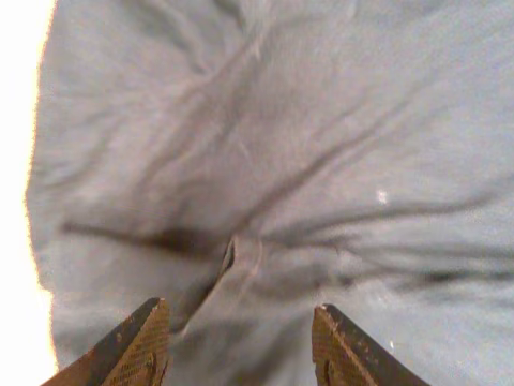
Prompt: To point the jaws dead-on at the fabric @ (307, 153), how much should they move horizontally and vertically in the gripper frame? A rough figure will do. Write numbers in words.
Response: Right four centimetres and up zero centimetres.

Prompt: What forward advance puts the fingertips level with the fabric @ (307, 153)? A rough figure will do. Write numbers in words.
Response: Twelve centimetres.

